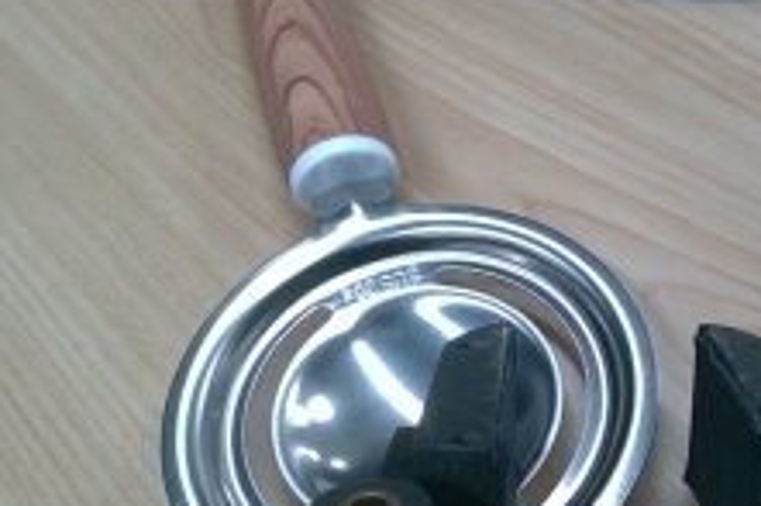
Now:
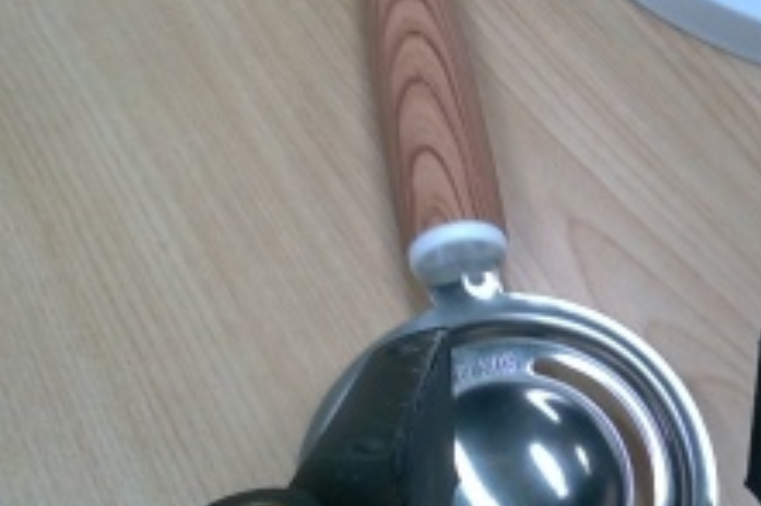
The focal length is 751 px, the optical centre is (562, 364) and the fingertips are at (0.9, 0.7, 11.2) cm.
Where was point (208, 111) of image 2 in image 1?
[111, 199]
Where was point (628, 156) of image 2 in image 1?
[575, 122]
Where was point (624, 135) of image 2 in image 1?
[566, 103]
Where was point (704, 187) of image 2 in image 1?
[667, 131]
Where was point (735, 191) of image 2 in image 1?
[703, 125]
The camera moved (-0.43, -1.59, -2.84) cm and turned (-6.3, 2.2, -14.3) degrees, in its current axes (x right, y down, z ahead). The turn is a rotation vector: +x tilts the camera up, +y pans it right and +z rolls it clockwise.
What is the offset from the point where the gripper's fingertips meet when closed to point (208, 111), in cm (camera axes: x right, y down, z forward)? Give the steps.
Same point in image 1: (111, 199)
Lens distortion: small
Corrected for the turn = (111, 199) rotated by (6.3, -2.2, 14.3) degrees = (121, -13)
Disparity in y = -13 − 111 = -124 px
Pixels from centre = -13 − 364 = -377 px
Depth = (focal length × move down − pixels from centre × move ahead) / disparity = (751 × (-1.59) − (-377) × (-2.84)) / (-124) = (-1194.09 − 1070.68) / (-124) = -2264.77 / (-124) = 18.3 cm
Right of the camera = (x − centre x) × depth / focal length = (208 − 562) × 18.3 / 751 = -8.6 cm
Down from the camera = (y − centre y) × depth / focal length = (111 − 364) × 18.3 / 751 = -6.2 cm
Offset = (right, down, depth) − fingertips = (-8.6, -6.2, 18.3) − (0.9, 0.7, 11.2) = (-9.5, -6.9, 7.1) cm
Between the fingers? no
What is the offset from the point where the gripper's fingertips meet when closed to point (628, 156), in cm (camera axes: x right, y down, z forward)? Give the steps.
Same point in image 1: (575, 122)
Lens distortion: small
Corrected for the turn = (575, 122) rotated by (6.3, -2.2, 14.3) degrees = (619, 36)
Disparity in y = 36 − 156 = -120 px
Pixels from centre = 36 − 364 = -328 px
Depth = (focal length × move down − pixels from centre × move ahead) / disparity = (751 × (-1.59) − (-328) × (-2.84)) / (-120) = (-1194.09 − 931.52) / (-120) = -2125.61 / (-120) = 17.7 cm
Right of the camera = (x − centre x) × depth / focal length = (628 − 562) × 17.7 / 751 = 1.6 cm
Down from the camera = (y − centre y) × depth / focal length = (156 − 364) × 17.7 / 751 = -4.9 cm
Offset = (right, down, depth) − fingertips = (1.6, -4.9, 17.7) − (0.9, 0.7, 11.2) = (0.7, -5.6, 6.5) cm
Between the fingers? no
